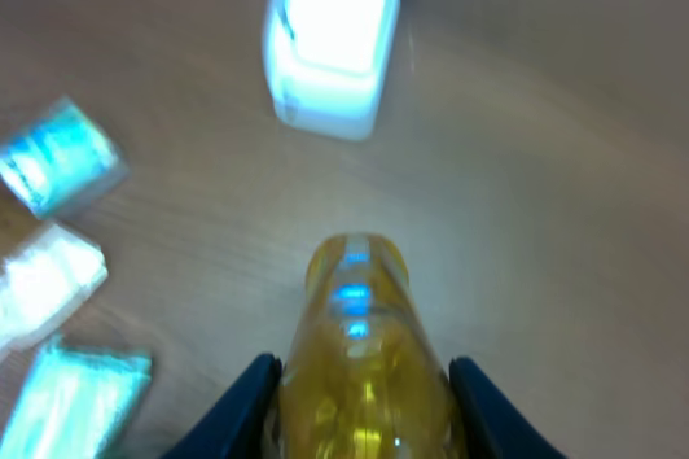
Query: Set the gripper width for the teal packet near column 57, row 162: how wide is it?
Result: 7.8 centimeters.
